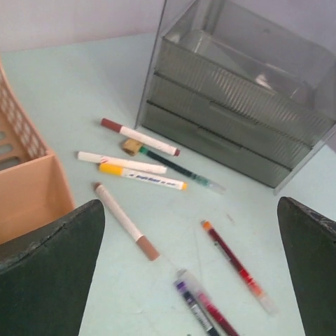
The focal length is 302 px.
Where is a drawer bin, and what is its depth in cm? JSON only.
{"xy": [238, 105], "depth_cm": 38.4}
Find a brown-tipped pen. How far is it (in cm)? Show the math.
Pixel: (124, 221)
Edges: (94, 184), (156, 258)
Size in the image = sqrt((156 - 94)^2 + (258 - 184)^2) = 97 px
Actual size ≈ 12.4 cm
Distance = focal length * actual size / size in the image = 302 * 12.4 / 97 = 38.6 cm
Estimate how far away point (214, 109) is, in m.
0.40
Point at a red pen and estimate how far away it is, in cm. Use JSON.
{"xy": [234, 265], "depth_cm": 38.3}
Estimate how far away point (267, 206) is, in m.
0.47
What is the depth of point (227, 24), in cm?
51.8
